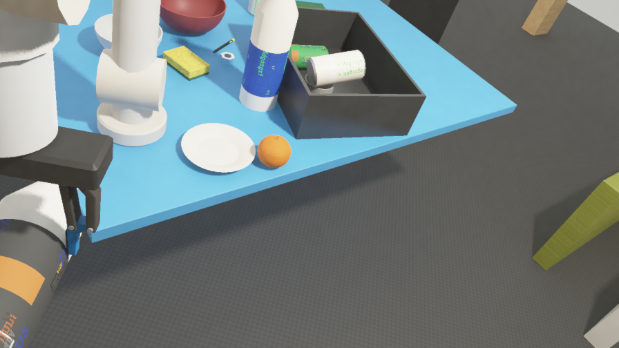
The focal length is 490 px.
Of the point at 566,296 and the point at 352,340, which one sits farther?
the point at 566,296

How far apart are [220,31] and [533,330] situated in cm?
149.1

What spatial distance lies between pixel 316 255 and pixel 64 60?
104.1cm

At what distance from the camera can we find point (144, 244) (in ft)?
5.300

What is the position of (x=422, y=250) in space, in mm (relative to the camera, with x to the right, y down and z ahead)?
(443, 302, 1918)

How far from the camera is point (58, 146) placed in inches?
14.22

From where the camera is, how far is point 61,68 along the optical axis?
1.064 meters

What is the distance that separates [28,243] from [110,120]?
1.891 feet

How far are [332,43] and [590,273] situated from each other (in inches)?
59.99

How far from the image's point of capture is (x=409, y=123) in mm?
1187

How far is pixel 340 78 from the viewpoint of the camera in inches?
43.28

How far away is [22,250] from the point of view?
0.394 metres

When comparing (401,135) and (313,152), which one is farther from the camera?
(401,135)

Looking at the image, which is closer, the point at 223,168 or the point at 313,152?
the point at 223,168

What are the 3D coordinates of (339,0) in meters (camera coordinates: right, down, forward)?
(0.106, -0.612, 1.722)

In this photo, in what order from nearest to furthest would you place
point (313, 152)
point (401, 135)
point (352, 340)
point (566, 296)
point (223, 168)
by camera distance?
1. point (223, 168)
2. point (313, 152)
3. point (401, 135)
4. point (352, 340)
5. point (566, 296)

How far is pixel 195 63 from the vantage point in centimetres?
116.1

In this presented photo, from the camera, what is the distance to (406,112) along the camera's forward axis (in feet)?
3.790

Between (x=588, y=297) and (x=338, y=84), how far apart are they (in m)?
1.442

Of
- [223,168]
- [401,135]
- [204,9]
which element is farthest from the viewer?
[204,9]

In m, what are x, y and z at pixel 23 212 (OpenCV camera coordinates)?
(-0.246, 0.033, 0.420)

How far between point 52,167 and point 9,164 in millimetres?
30

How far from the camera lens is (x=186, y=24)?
1228 millimetres
